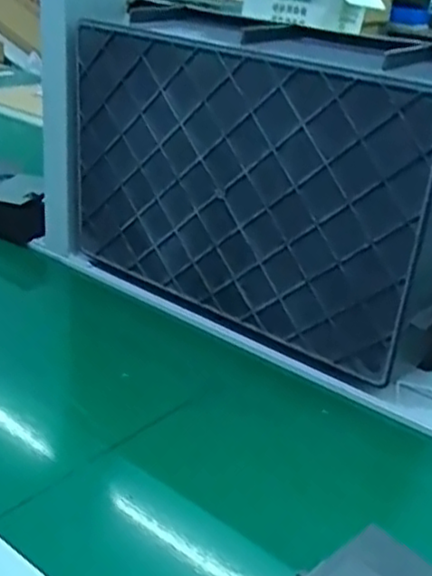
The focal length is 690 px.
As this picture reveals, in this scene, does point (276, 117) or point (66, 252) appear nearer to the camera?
point (276, 117)

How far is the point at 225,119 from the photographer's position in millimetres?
597

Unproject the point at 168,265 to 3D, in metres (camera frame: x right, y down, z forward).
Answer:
(-0.047, -0.022, 0.697)

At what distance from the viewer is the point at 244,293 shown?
25.23 inches

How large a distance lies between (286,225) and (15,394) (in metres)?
0.494

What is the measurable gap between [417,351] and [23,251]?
49.0 cm

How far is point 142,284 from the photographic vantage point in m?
0.767

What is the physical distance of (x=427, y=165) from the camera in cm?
49.5

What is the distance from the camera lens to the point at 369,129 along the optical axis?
20.27 inches

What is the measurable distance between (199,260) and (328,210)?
6.18 inches

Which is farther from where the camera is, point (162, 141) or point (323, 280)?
point (162, 141)

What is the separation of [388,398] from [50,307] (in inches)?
18.03

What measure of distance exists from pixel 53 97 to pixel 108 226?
15.0cm

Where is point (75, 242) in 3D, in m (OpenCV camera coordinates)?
(-0.159, -0.052, 0.790)

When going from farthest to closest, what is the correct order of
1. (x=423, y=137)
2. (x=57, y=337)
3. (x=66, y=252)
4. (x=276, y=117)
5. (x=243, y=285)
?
(x=57, y=337), (x=66, y=252), (x=243, y=285), (x=276, y=117), (x=423, y=137)

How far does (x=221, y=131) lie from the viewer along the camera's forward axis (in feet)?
1.990

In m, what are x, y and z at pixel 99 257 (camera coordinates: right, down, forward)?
(-0.130, -0.033, 0.772)

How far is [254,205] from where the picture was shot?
0.609 metres

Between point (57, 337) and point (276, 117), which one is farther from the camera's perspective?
point (57, 337)

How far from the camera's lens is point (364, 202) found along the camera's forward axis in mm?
539

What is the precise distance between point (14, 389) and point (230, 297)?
39.5cm

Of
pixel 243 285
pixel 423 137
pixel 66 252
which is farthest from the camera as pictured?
pixel 66 252

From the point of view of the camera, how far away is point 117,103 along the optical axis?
684mm
